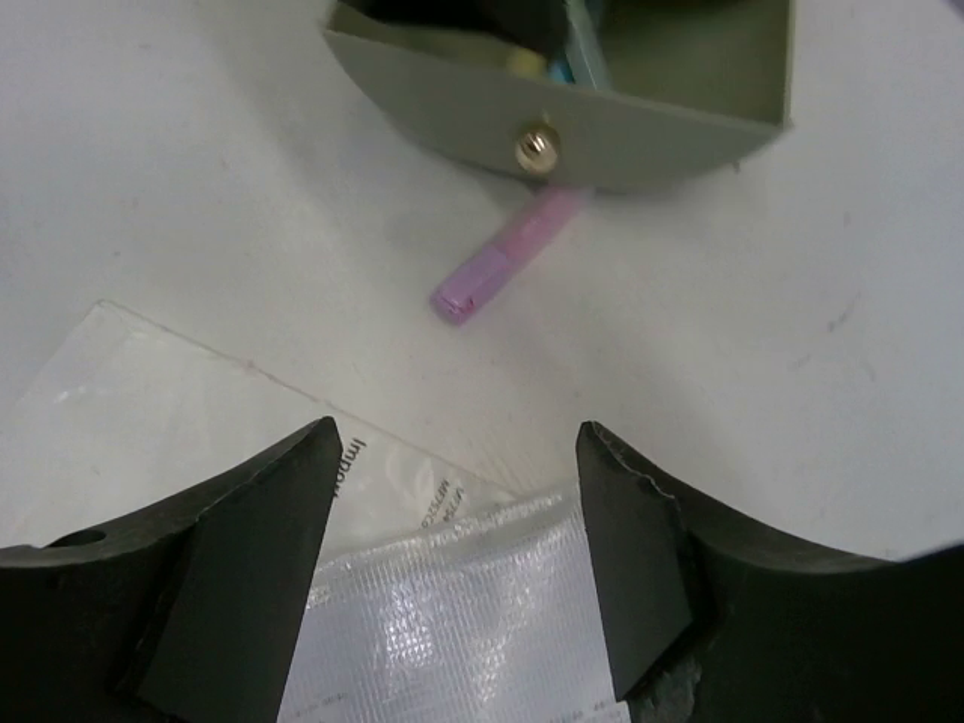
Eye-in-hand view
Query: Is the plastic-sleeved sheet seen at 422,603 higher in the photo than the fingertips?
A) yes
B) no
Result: B)
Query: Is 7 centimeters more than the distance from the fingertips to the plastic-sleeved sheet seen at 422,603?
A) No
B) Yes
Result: A)
